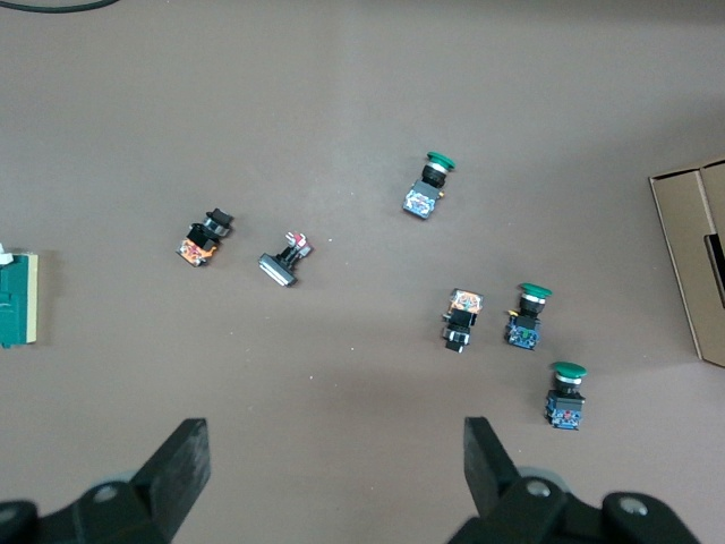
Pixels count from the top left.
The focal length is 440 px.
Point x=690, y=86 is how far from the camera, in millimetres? 536 mm
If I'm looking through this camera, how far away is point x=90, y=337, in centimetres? 59.8 cm
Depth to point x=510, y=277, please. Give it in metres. 0.561 m
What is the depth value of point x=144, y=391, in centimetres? 59.9 cm
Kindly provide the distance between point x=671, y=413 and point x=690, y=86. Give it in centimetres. 41.1 cm
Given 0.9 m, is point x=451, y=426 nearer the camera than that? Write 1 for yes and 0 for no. 1
